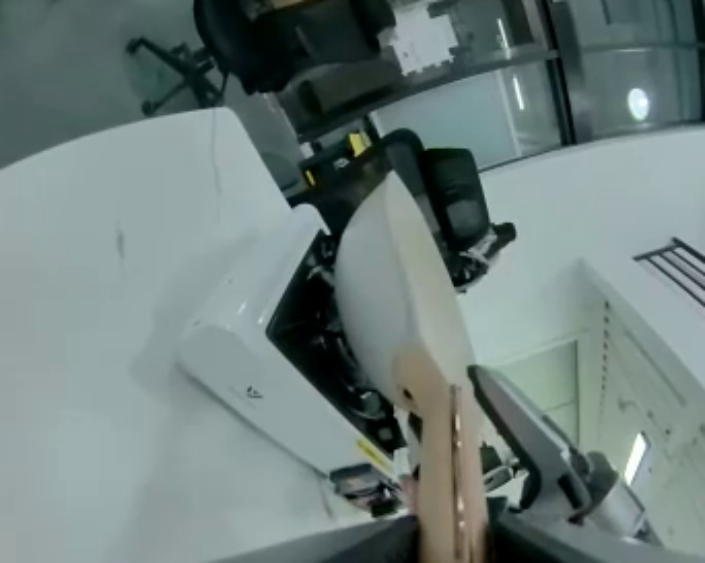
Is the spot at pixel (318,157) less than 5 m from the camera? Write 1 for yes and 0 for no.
1
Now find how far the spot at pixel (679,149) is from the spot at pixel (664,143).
0.22 m
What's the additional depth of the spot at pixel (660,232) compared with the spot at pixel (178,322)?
2.25 m
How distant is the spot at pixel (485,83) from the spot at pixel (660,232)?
2.53 m
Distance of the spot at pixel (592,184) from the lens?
2.55 m
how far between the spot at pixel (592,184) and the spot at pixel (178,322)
3.52 m
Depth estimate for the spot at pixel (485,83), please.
2.61 m
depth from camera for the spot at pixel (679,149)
2.12 m
